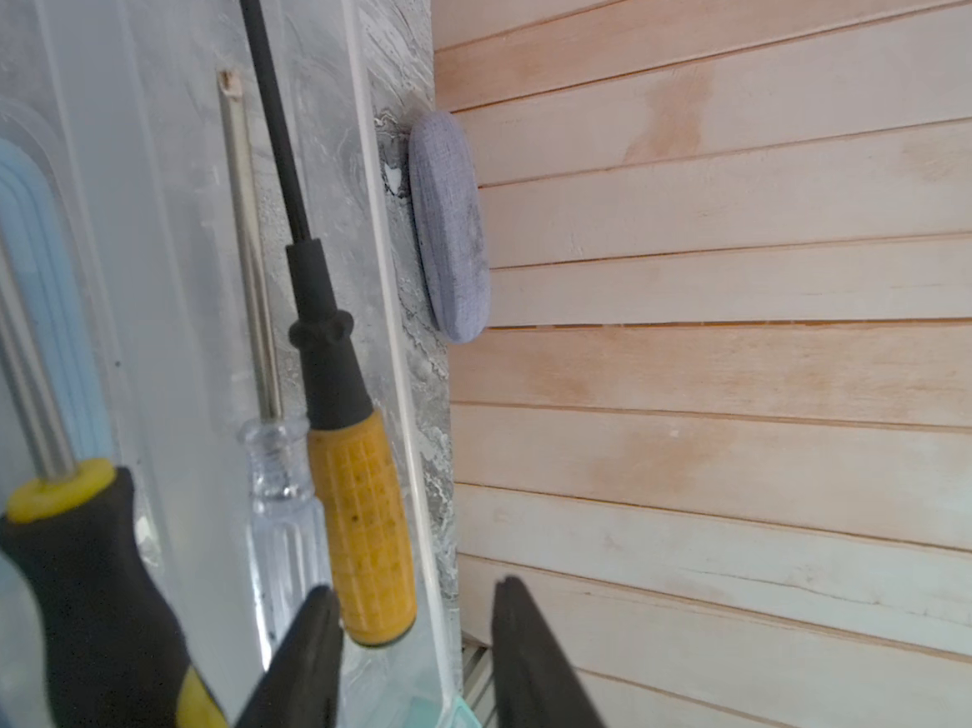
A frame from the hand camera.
Prompt: Would the gripper have to move left or right to meet the screwdriver at (351, 453)? Reply in plain English.
Response: For alignment with the screwdriver at (351, 453), the direction of travel is left.

Prompt: Still short of the screwdriver at (351, 453) after the jaws advance 3 cm straight ahead? Write 1 for yes and 0 for no.
Response: 1

